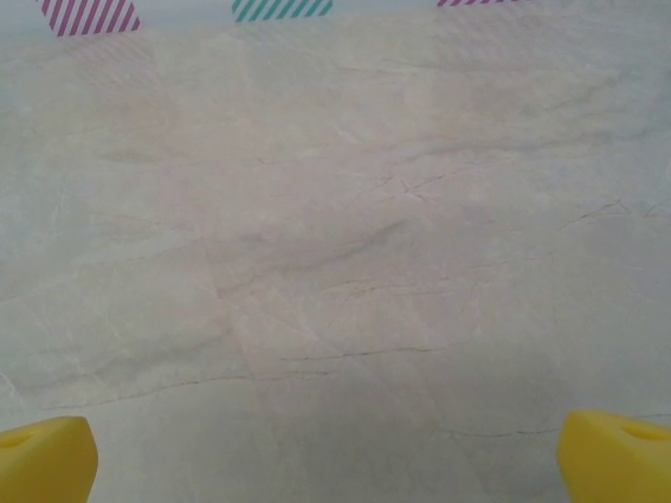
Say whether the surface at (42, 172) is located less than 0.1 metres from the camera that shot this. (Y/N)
N.
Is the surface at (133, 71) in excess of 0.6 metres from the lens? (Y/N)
N.
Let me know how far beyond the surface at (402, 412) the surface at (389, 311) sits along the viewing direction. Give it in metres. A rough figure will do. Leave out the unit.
0.03
